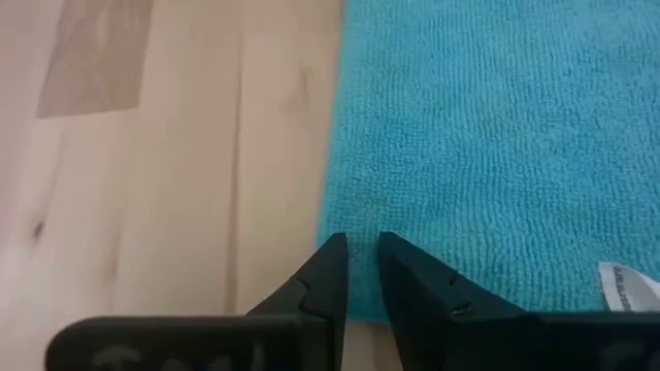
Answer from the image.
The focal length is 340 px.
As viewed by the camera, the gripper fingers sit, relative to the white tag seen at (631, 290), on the left.
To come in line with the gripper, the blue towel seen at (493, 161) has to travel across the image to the left.
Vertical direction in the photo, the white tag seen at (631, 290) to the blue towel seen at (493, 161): up.
